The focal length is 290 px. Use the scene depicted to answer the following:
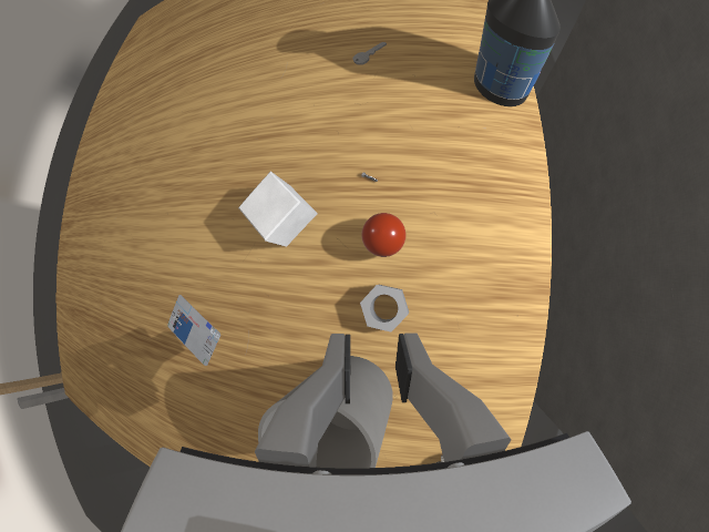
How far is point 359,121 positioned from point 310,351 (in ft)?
0.83

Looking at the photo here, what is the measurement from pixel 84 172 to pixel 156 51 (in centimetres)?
32.0

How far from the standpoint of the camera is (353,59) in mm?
292

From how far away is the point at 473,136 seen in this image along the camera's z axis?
262mm

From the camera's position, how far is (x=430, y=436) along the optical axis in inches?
10.01

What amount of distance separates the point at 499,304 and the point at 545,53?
0.787 feet

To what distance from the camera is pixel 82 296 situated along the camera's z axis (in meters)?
0.40

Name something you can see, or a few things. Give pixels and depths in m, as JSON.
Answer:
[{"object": "bottle", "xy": [514, 49], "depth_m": 0.169}, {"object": "key", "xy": [365, 55], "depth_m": 0.289}, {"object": "ball", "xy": [383, 234], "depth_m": 0.237}, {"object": "cube", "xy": [277, 211], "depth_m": 0.251}, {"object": "nut", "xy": [369, 311], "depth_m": 0.255}, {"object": "card", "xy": [193, 330], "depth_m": 0.322}]

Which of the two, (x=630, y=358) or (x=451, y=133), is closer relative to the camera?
(x=451, y=133)

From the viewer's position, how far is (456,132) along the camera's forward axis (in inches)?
10.46

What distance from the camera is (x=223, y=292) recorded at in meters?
0.31

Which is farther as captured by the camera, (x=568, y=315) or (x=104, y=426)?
(x=568, y=315)

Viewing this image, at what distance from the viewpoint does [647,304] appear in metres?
0.34

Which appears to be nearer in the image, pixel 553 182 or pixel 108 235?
pixel 108 235

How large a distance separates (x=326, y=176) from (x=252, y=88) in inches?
7.47

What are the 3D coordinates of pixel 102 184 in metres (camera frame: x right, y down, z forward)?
(-0.501, -0.162, 0.402)

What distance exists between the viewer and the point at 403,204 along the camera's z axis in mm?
274

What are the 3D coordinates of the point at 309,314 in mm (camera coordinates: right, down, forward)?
(-46, 49, 289)
